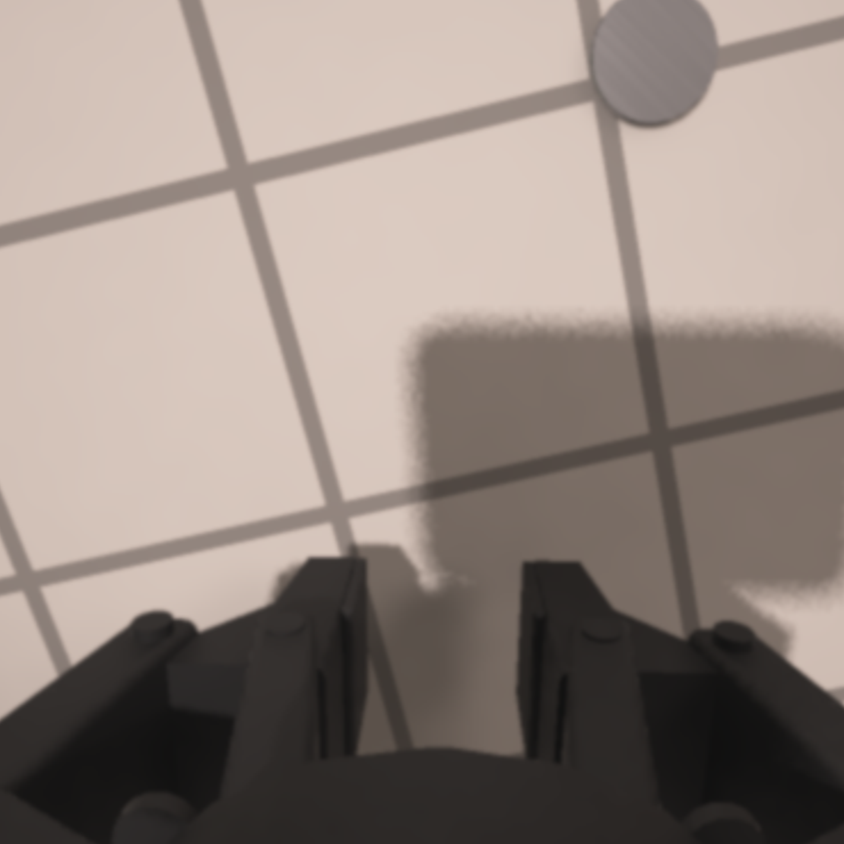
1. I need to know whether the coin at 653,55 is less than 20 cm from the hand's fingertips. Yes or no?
yes
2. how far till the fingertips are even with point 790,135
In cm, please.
1.9 cm along the approach axis.
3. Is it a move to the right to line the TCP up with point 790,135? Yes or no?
yes
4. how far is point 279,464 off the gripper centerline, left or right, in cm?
Just about 2.8 cm left.
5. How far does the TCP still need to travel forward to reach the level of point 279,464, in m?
0.017 m from the fingertips.
